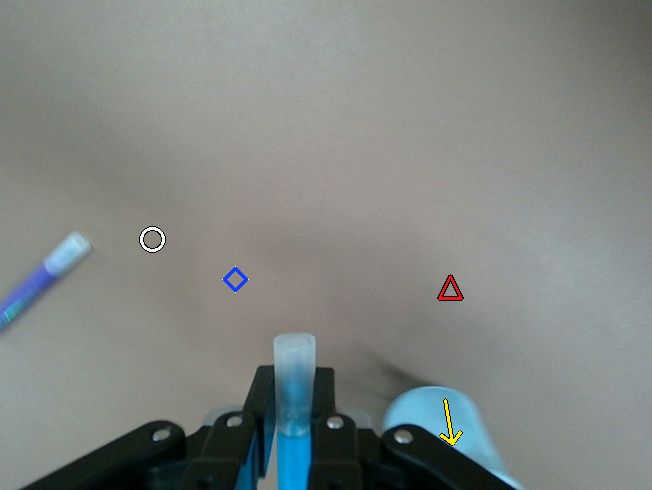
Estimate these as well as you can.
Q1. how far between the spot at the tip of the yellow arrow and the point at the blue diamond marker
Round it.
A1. about 20 centimetres

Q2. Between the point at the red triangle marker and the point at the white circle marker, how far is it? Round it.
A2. about 24 centimetres

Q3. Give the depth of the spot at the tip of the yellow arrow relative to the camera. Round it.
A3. about 29 centimetres

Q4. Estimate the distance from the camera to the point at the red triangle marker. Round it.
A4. about 33 centimetres

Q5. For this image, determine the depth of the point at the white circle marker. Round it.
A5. about 33 centimetres

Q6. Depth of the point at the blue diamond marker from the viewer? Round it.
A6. about 34 centimetres

